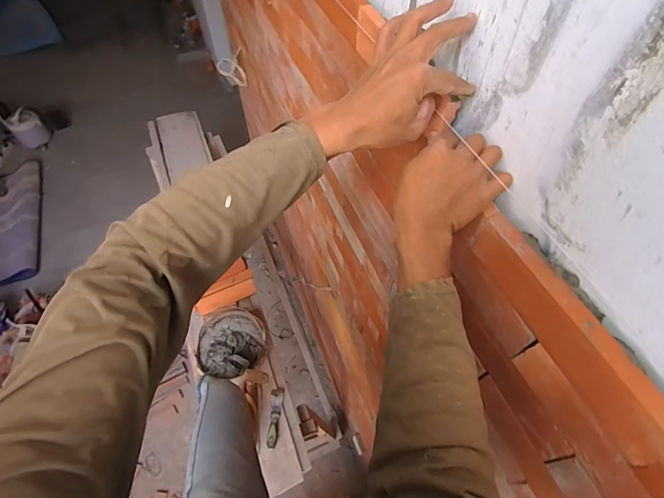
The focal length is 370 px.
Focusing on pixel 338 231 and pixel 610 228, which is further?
pixel 338 231

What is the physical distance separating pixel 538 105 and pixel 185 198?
1.045 feet

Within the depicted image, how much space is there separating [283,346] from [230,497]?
1.789 metres

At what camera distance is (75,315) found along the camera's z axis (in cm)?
27.8

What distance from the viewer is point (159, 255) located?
0.308m

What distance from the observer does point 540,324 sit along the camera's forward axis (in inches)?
13.89

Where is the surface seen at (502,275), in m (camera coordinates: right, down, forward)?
(0.179, 0.028, 0.384)

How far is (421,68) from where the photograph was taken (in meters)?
0.318

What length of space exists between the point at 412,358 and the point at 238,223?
207mm

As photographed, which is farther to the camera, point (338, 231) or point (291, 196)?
point (338, 231)

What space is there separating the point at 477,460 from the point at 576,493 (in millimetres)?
161

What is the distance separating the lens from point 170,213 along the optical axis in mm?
312

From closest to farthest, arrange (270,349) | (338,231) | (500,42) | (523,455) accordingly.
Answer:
(500,42) < (523,455) < (338,231) < (270,349)

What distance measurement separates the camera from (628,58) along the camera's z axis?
0.803ft

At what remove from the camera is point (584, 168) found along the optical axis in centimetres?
29.8

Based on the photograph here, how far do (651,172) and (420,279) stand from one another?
0.188 metres

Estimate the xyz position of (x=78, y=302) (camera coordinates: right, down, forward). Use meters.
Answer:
(-0.195, 0.041, 0.282)

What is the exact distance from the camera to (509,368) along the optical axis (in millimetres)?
426

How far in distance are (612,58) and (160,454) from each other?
2578 mm

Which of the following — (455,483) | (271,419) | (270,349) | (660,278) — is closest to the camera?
(660,278)

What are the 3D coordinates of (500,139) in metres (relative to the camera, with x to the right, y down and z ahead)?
(0.172, -0.112, 0.373)

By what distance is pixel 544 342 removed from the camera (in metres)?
0.356

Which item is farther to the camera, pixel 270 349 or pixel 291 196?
pixel 270 349
